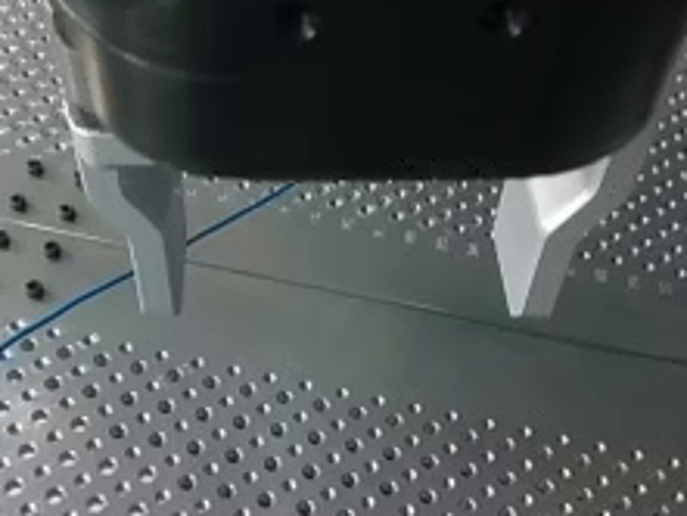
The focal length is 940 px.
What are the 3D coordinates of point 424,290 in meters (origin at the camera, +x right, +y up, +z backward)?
(0.048, -0.019, -0.567)

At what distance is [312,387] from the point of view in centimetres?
50.9

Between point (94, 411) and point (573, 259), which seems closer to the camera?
point (94, 411)

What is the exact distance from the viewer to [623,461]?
51.5 centimetres

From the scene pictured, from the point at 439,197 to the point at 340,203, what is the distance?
0.067 meters

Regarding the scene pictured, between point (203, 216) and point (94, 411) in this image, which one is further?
point (203, 216)

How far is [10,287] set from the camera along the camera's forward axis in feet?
1.687

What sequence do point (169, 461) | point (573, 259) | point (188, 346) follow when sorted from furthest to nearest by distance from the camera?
point (573, 259)
point (188, 346)
point (169, 461)

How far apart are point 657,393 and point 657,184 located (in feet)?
0.569

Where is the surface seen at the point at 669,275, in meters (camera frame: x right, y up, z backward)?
(0.203, -0.011, -0.610)

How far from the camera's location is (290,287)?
0.550m

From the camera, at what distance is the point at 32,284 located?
51.5cm

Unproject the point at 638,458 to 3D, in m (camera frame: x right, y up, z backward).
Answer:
(0.157, -0.107, -0.520)

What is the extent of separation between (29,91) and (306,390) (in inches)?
11.15

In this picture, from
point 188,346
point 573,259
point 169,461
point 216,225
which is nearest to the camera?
point 169,461

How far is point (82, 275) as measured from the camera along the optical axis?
528 millimetres

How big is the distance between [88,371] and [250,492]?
10.8 cm

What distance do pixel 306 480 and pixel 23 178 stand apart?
10.10 inches

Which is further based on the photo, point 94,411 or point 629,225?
point 629,225

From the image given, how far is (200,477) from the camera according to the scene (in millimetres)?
464

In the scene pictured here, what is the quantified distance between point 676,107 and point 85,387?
0.483m

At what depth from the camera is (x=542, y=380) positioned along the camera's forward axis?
540mm

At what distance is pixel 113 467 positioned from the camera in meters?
0.462
